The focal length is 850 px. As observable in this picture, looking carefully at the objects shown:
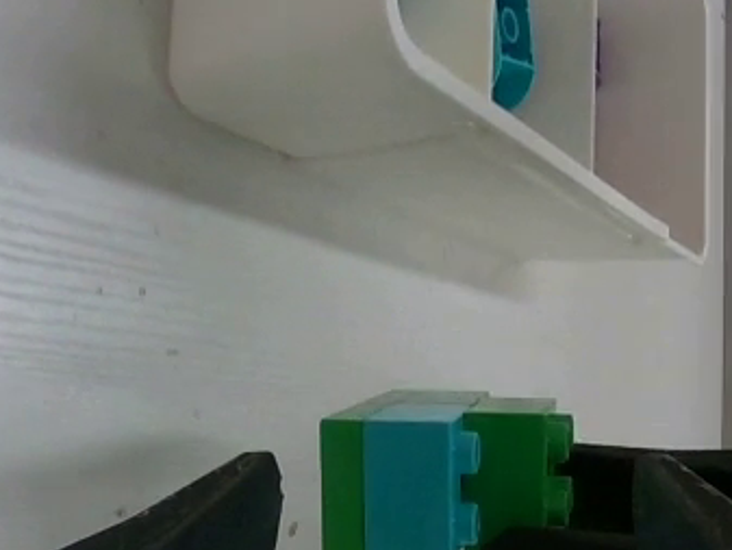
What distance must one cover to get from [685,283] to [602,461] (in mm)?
498

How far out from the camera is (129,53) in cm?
26.5

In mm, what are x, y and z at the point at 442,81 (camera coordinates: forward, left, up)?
(219, -20, 48)

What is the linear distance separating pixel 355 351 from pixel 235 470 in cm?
19.6

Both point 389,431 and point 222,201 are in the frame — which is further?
point 222,201

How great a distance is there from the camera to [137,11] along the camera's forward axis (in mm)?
268

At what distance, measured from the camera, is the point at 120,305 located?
0.25m

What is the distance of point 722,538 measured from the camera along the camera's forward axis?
9.3 cm

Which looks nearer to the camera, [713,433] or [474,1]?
[474,1]

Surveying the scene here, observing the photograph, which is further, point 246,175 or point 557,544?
point 246,175

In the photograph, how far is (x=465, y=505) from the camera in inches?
7.24

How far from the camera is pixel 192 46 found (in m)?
0.26

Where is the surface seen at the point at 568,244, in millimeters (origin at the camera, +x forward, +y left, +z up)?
(382, -92, 14)

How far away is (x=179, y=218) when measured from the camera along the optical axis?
27.2 cm

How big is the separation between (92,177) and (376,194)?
0.381 ft

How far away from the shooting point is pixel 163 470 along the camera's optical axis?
25.7 cm

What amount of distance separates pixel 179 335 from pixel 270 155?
7.4 centimetres

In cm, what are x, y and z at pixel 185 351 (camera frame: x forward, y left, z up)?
(26.9, 5.4, -2.4)

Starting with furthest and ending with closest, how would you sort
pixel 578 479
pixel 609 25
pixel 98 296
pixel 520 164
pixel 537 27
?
pixel 609 25 → pixel 537 27 → pixel 520 164 → pixel 98 296 → pixel 578 479

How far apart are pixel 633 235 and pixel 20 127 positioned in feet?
0.76

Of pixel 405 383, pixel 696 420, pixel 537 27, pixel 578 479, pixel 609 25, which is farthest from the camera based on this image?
pixel 696 420

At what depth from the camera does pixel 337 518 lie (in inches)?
7.31

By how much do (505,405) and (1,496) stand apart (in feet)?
0.41
